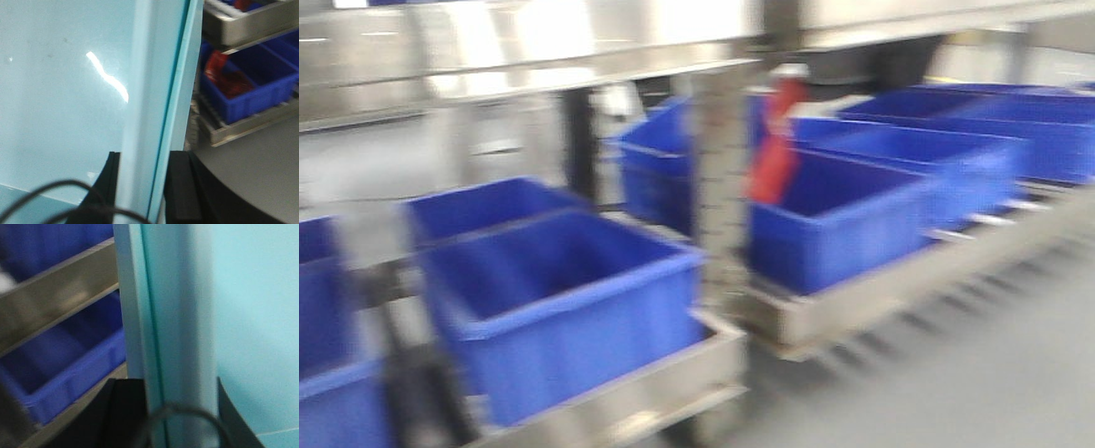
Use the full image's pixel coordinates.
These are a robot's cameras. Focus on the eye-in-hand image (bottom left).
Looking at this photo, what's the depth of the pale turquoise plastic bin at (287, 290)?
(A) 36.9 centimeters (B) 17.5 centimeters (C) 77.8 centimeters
B
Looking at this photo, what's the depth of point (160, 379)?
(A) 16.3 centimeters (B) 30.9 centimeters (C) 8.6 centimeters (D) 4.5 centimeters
C
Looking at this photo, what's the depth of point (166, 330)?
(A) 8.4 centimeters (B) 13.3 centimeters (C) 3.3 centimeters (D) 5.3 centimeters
A
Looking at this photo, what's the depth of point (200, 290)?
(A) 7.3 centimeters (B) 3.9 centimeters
A
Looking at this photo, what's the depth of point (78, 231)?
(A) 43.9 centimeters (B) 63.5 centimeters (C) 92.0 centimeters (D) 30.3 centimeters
A
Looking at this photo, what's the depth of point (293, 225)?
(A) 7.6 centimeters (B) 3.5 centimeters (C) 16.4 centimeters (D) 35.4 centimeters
C
